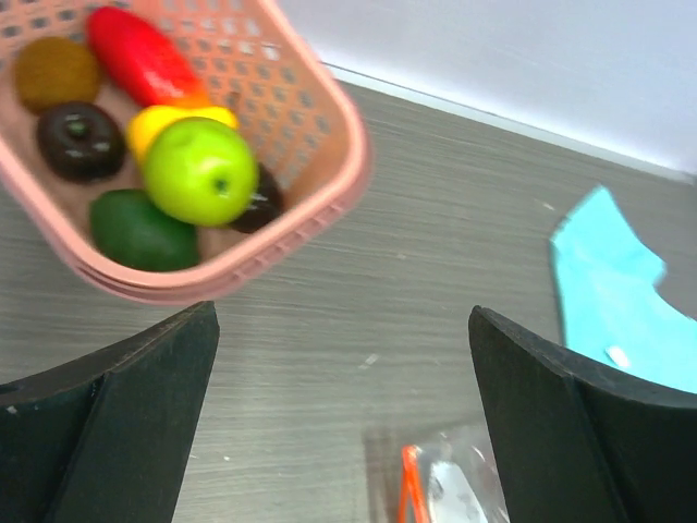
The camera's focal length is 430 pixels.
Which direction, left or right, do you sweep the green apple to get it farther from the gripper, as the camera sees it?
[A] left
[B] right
A
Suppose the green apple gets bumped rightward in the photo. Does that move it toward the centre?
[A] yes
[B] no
A
